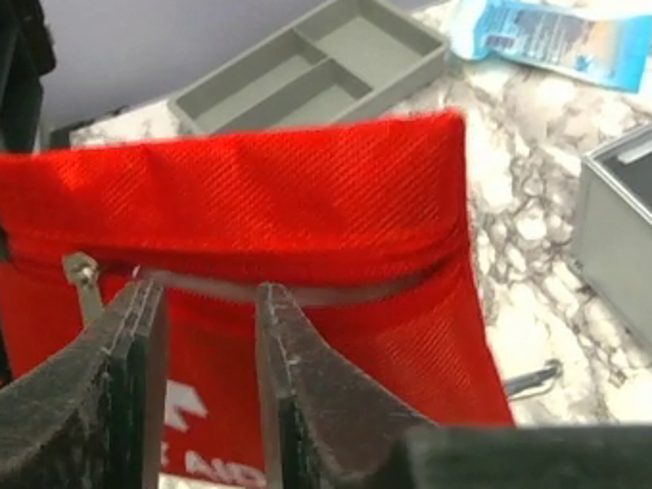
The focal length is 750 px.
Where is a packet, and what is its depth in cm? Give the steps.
Position in the image: (605, 52)
Edges: (452, 25), (649, 55)
Span in pixels = √((649 − 452)² + (55 − 25)²) = 199 px
True span ≈ 17.2 cm
Depth = focal length × true span / span in pixels = 750 × 17.2 / 199 = 64.8 cm
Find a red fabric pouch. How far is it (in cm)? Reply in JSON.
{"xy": [340, 213], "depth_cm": 14.6}
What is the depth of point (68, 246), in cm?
18.8
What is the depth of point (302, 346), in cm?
10.4
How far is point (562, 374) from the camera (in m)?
0.499
